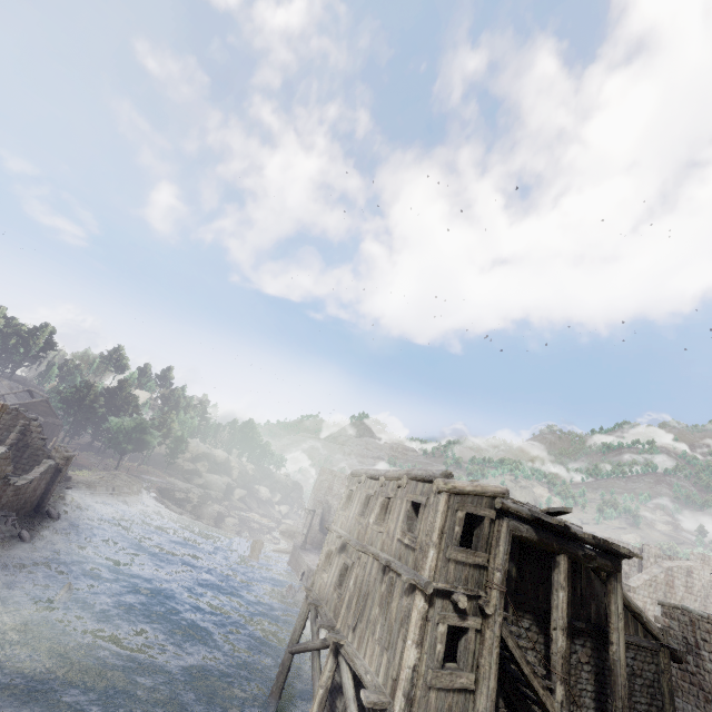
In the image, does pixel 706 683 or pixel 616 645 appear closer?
pixel 616 645

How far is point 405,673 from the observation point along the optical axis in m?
8.67

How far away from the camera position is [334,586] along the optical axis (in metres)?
14.3

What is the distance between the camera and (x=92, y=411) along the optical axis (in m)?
72.5

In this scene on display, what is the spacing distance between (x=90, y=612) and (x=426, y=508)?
66.1 feet

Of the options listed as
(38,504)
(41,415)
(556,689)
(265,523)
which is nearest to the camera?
(556,689)

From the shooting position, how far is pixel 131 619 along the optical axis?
1953cm

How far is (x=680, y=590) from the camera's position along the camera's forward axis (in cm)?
3378

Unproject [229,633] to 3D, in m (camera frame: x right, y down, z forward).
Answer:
(-7.56, 16.63, 21.33)

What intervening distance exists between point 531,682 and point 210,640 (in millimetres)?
17950

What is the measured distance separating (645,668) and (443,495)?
1144 centimetres

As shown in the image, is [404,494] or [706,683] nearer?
[404,494]

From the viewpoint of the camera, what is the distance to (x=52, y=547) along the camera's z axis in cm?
2434

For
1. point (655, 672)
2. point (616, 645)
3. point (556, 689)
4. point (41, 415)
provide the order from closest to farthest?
point (556, 689), point (616, 645), point (655, 672), point (41, 415)

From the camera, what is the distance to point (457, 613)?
9625mm

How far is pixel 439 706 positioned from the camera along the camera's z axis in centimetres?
873

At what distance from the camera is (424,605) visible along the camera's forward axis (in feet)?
30.5

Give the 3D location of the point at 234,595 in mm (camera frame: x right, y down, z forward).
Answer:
(-9528, 18751, 27844)

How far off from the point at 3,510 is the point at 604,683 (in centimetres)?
3406

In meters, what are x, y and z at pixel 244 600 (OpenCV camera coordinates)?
(-8.62, 18.83, 27.45)

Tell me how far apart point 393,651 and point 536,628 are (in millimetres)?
6196

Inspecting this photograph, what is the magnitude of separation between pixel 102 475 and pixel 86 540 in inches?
1180
